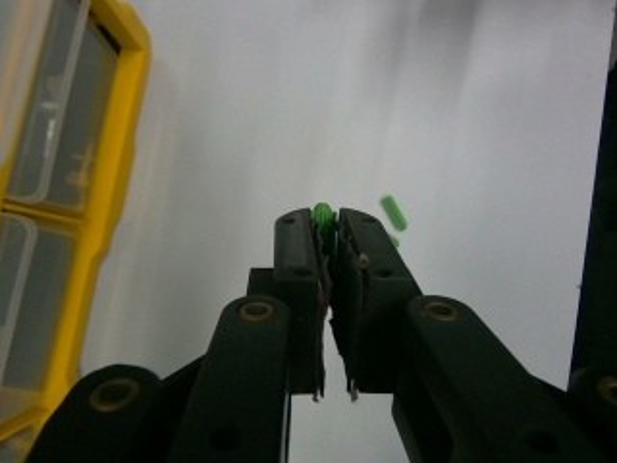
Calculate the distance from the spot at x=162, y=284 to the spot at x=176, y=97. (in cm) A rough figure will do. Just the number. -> 13
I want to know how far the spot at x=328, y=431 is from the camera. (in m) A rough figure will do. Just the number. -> 0.28
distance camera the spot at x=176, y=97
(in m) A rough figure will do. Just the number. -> 0.30
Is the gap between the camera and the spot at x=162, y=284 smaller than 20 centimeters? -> no
